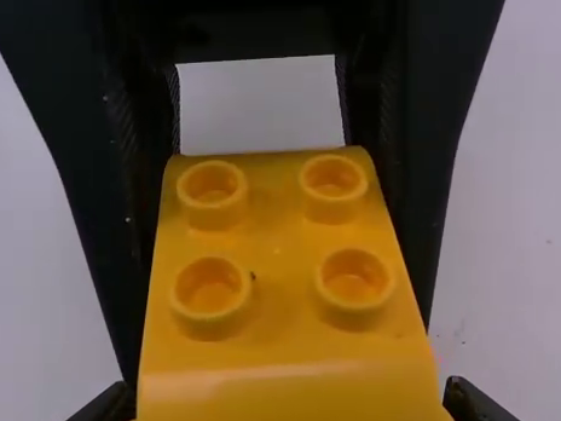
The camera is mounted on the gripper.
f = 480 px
1. Need the closer of the surface at 12,381 and the surface at 166,290 to the camera.
The surface at 166,290.
2. Tell me the distance from the camera to the surface at 364,261. Use centimeters.
6.7 centimetres.
3. Work out how far the surface at 417,336 is from the camera's viewpoint. Use centimeters.
6.1 centimetres.
4. How much distance separates the camera from the surface at 41,224? Use centimeters.
14.7 centimetres.
5. Of the surface at 356,393 and the surface at 496,104, which is a longer way from the camera?
The surface at 496,104.
6. In the actual world, the surface at 417,336 is how far from the surface at 12,381? Use centimeters.
10.0 centimetres.
